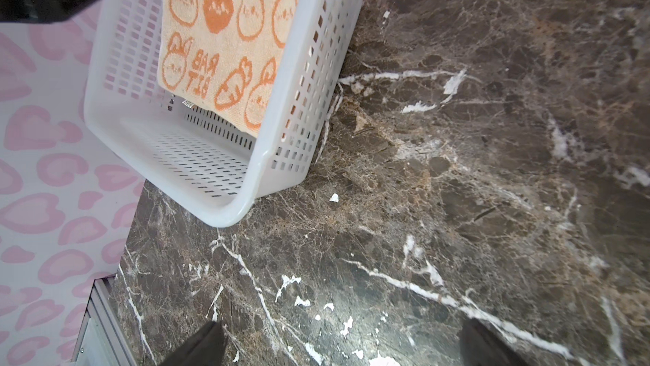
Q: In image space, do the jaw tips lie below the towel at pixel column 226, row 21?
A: Yes.
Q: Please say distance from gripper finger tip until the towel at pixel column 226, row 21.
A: 12.5 inches, roughly.
